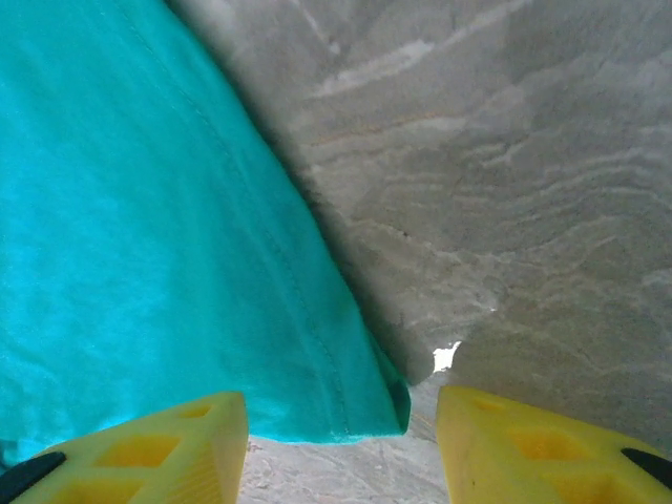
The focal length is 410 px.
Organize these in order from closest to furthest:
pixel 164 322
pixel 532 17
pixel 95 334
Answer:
pixel 532 17, pixel 164 322, pixel 95 334

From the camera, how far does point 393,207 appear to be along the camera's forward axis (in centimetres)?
8.4

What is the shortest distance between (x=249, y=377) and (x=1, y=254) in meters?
0.12

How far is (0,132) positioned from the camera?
0.426 feet

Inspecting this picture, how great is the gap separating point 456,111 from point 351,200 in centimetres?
2.8

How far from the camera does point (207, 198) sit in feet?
0.34

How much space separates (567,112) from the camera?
2.48 inches

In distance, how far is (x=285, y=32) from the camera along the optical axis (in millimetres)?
79

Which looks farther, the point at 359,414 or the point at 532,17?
the point at 359,414

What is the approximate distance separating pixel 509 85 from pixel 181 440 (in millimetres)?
80

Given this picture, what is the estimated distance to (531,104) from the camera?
0.07m

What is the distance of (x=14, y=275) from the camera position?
0.538ft

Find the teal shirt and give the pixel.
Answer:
[137,231]

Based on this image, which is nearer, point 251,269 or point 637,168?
point 637,168

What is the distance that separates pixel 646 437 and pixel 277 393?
3.44 inches

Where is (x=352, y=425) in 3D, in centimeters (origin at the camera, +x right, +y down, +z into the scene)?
(0.4, 4.5, 10.6)

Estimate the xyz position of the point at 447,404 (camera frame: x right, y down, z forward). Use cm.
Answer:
(2.3, 3.2, 8.5)

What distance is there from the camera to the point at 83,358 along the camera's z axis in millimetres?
168
